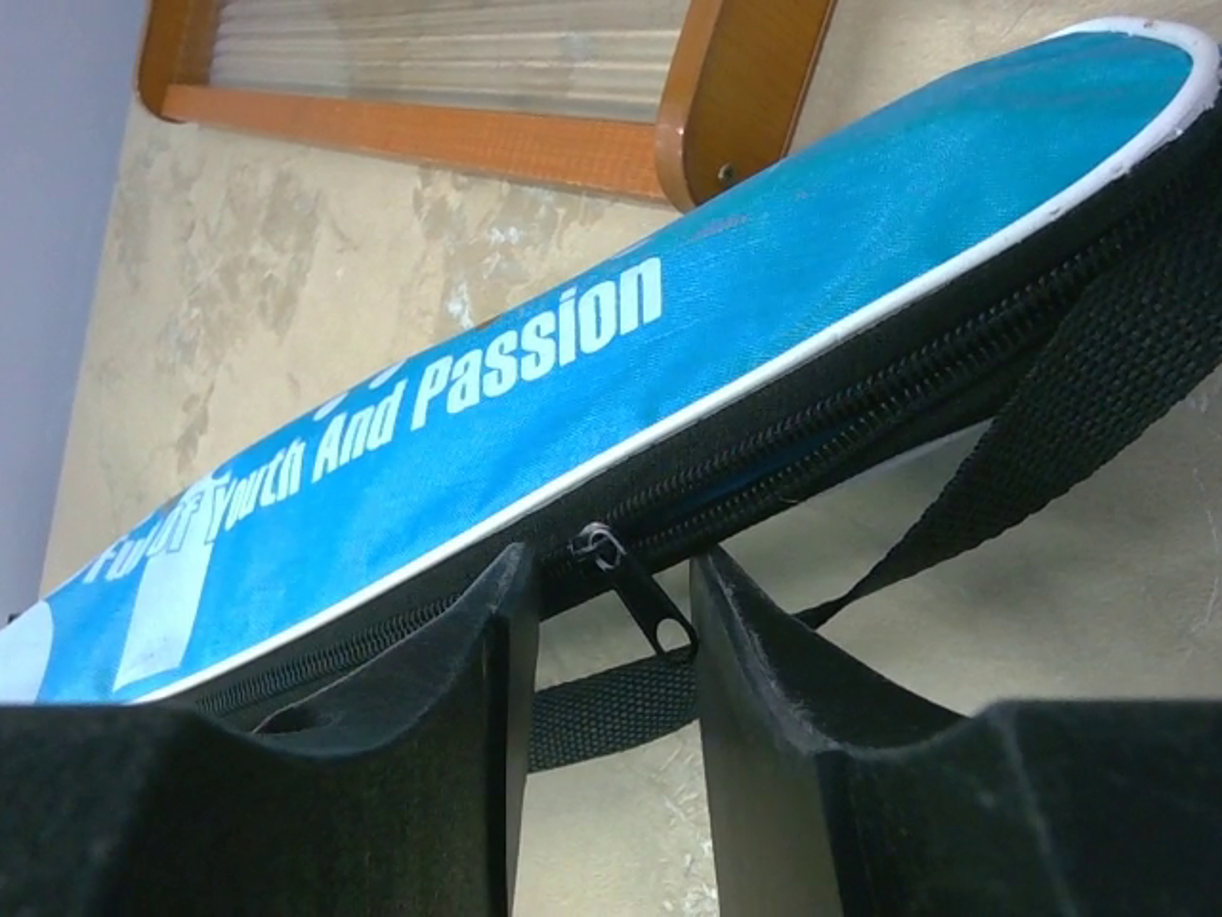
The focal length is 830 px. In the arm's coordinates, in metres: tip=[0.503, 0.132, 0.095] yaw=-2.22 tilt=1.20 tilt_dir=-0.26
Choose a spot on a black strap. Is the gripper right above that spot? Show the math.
Black strap: at (1163, 316)
Going straight down, the gripper lands at: (615, 556)
Offset right in the picture ≈ 0.082 m
Offset up in the picture ≈ 0.032 m
Picture right, in the arm's axes = (cos(yaw), sin(yaw)) = (cos(-2.22), sin(-2.22)) = (-0.605, -0.797)
Picture up, in the arm's axes = (-sin(yaw), cos(yaw)) = (0.797, -0.605)
Move = offset right * picture right + offset up * picture up = 0.082 * (-0.605, -0.797) + 0.032 * (0.797, -0.605) = (-0.024, -0.085) m
New position = tip + move = (0.503, 0.132) + (-0.024, -0.085) = (0.479, 0.047) m
Length of the move = sqrt((-0.024)^2 + (-0.085)^2) = 0.088 m
Lined up (within 0.02 m)? 0.088 >= 0.02, so no
